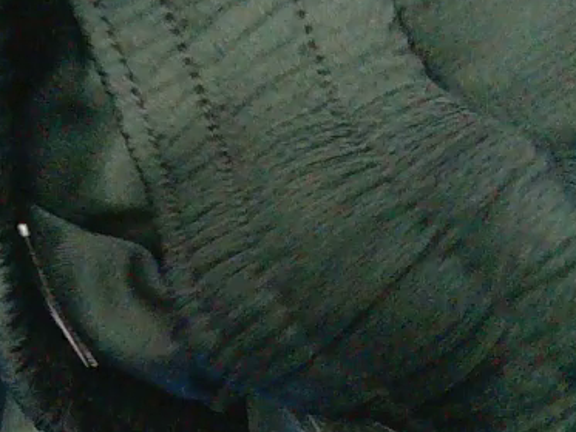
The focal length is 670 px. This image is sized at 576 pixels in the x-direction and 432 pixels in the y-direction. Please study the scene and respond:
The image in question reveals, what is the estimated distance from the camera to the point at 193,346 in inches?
4.44

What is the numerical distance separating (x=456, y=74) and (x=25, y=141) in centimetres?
7.8

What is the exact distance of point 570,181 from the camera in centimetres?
12.1

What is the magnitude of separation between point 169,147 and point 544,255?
0.200 ft

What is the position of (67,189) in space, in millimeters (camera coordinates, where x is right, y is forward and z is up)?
(-43, 128, 6)

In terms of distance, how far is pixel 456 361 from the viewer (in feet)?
0.360

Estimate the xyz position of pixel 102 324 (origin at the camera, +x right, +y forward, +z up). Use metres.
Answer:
(-0.035, 0.122, -0.020)

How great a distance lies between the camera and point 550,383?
111 mm

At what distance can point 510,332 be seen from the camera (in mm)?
110

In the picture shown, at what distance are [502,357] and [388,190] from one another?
0.031 metres

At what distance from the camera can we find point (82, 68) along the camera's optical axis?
4.96 inches

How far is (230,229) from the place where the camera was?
11.1 cm

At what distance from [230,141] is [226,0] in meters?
0.022

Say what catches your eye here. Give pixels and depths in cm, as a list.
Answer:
- dark elastic waistband (266, 212): 11.1 cm

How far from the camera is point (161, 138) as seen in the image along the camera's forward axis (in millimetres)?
114
